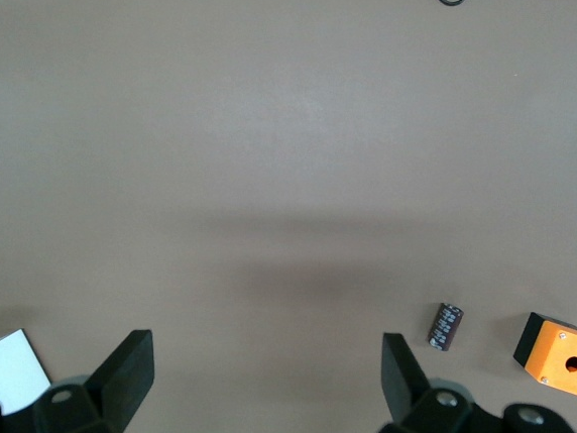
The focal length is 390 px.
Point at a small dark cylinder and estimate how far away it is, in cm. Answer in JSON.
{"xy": [446, 325], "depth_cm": 55.3}
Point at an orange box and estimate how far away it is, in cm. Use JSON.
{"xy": [564, 354], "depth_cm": 51.6}
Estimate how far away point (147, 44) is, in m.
0.542
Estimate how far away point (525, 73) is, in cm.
53.5
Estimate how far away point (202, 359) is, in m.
0.590
